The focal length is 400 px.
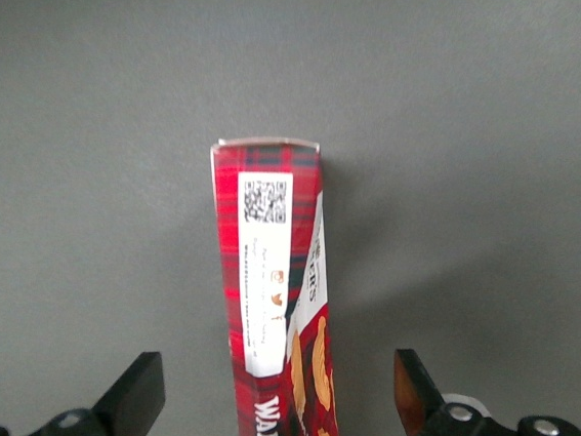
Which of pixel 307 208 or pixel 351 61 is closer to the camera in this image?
pixel 307 208

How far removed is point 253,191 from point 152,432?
22.3 cm

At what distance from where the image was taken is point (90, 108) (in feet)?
0.803

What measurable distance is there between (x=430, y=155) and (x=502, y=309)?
0.344 ft

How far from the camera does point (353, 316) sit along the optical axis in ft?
0.805

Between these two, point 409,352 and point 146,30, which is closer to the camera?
point 409,352

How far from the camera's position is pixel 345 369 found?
9.80 inches

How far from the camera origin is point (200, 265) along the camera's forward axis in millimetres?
249

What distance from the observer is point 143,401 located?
131mm

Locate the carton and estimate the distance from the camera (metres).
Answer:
[277, 303], 0.122 metres

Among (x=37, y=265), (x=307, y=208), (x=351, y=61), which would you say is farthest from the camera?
(x=37, y=265)

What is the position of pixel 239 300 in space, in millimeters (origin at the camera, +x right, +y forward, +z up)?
(-16, 123, -25)

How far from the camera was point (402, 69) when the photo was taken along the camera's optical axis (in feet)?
0.755

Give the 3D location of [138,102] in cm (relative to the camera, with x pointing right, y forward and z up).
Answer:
(-9.1, 24.2, 6.9)

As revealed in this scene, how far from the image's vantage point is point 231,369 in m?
0.255

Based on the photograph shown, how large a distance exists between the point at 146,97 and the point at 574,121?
25.3 centimetres

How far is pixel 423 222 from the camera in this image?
0.778ft

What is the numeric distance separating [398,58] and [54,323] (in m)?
0.270
